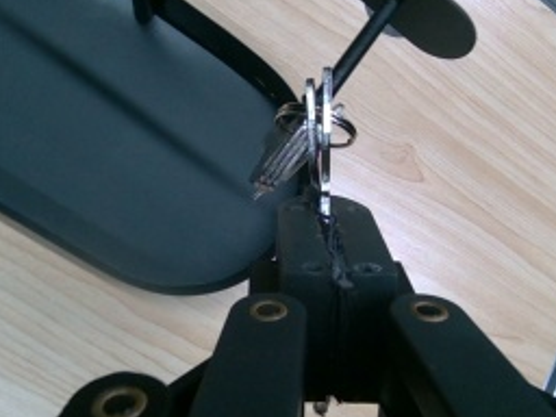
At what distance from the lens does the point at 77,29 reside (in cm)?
28.1

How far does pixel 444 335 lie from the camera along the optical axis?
67mm

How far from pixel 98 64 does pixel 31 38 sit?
39 millimetres

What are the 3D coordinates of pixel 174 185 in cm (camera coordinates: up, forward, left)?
(1.4, 29.1, 6.3)

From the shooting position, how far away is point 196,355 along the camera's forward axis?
29.0cm

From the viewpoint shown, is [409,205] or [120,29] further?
[409,205]

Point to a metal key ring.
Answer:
[322, 129]

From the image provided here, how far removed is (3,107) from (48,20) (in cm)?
5.8

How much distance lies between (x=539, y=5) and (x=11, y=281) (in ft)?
1.401

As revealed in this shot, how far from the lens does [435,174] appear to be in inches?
13.41

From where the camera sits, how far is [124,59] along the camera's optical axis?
0.287 m

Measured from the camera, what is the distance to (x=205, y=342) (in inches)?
11.49

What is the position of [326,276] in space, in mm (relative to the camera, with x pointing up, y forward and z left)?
(-12, 83, -9)

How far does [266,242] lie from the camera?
305 millimetres

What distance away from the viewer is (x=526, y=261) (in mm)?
357

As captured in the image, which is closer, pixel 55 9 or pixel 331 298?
pixel 331 298

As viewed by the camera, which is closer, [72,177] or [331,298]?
[331,298]

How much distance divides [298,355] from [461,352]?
0.022 metres
